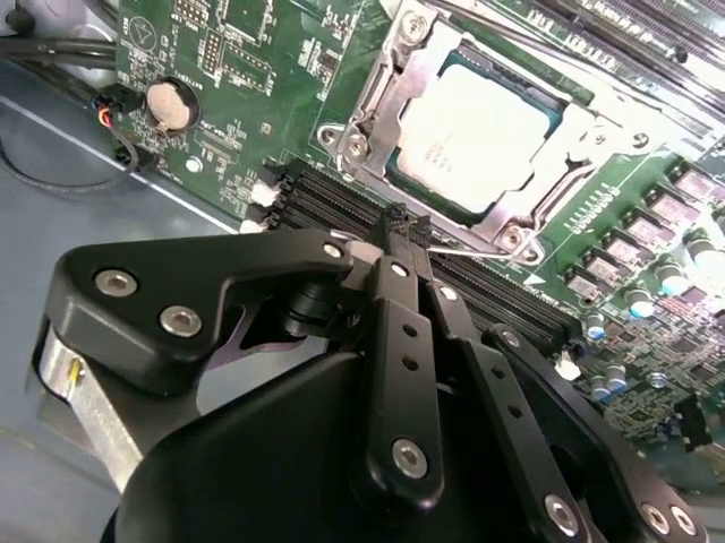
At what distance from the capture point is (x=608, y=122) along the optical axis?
5.56 inches

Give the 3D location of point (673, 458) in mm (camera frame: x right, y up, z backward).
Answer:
(145, -88, -206)

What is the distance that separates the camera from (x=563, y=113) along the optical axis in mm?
141

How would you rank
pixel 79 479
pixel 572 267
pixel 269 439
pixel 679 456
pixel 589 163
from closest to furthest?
pixel 269 439
pixel 79 479
pixel 589 163
pixel 572 267
pixel 679 456

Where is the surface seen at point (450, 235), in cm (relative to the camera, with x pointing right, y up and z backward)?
(3.7, 1.4, -18.6)

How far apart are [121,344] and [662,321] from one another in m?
0.195

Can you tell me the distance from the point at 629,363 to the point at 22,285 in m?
0.244

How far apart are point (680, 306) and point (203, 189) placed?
0.692 feet

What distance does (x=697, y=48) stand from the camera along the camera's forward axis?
126 millimetres

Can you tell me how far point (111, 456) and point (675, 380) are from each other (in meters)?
0.219

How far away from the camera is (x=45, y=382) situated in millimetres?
75

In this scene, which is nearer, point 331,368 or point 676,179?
point 331,368

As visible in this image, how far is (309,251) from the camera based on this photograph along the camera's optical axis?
0.350 ft

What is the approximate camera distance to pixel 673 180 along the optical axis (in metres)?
0.145

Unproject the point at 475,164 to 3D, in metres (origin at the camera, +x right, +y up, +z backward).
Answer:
(0.041, 0.037, -0.159)

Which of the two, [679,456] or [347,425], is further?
[679,456]

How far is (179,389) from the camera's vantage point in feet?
0.233

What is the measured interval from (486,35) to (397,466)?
131 mm

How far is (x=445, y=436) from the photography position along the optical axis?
0.263 ft

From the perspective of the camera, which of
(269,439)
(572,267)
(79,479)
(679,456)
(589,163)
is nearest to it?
(269,439)

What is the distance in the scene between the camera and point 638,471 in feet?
0.284

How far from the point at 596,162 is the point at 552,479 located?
11.6cm

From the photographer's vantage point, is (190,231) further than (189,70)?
Yes
